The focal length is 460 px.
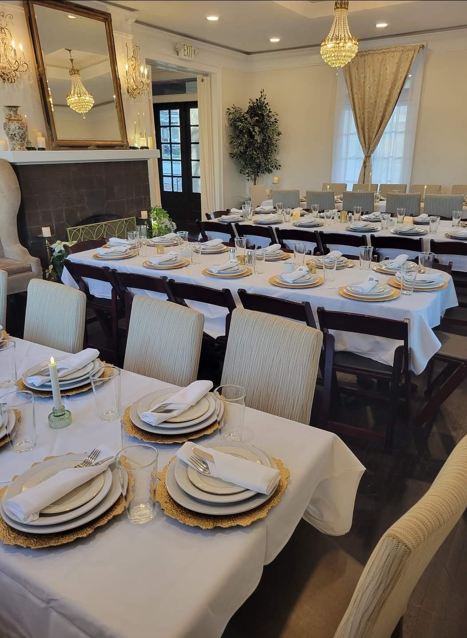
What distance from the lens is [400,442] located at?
228 centimetres

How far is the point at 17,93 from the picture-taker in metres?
4.42

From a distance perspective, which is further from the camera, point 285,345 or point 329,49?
point 329,49

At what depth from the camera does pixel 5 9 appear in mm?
4086

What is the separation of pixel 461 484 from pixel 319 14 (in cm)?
74

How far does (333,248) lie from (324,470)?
299 cm

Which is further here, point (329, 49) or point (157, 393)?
point (329, 49)

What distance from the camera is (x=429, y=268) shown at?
2.68 metres

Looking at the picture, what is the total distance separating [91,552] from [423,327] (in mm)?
1755

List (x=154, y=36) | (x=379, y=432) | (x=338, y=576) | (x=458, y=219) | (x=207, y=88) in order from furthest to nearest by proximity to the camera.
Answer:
(x=207, y=88), (x=154, y=36), (x=458, y=219), (x=379, y=432), (x=338, y=576)

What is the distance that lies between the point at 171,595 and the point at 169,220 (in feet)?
15.0

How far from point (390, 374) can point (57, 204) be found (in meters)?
4.12

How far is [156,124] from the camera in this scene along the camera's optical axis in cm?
848

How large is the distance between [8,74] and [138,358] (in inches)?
151

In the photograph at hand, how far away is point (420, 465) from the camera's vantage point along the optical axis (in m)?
2.11

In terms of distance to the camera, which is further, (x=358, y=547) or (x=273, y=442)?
(x=358, y=547)

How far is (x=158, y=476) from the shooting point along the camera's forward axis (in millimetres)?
1073

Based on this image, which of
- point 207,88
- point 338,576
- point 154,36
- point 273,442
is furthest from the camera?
point 207,88

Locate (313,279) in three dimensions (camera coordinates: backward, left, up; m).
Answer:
(-2.60, -0.46, 0.23)

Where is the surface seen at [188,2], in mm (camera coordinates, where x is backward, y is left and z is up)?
(-386, 38, 266)

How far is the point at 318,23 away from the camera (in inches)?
39.6

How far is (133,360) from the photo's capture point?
6.16 ft

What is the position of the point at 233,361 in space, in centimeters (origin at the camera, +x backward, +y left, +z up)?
(-168, 0, -16)
